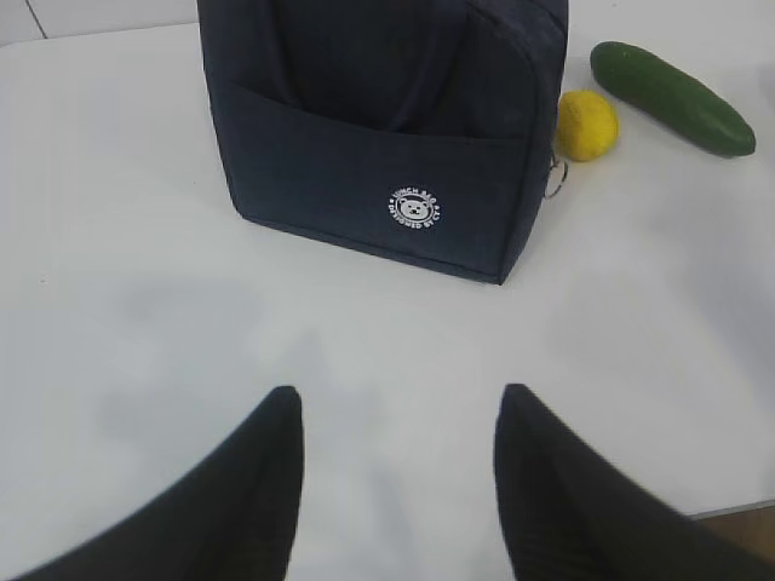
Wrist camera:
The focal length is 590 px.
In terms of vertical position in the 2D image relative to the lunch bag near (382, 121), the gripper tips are further down.
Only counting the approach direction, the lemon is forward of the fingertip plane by 0.40 m.
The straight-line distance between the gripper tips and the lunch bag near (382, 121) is 0.26 m.
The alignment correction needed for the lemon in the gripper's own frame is 0.16 m to the right and 0.01 m up.
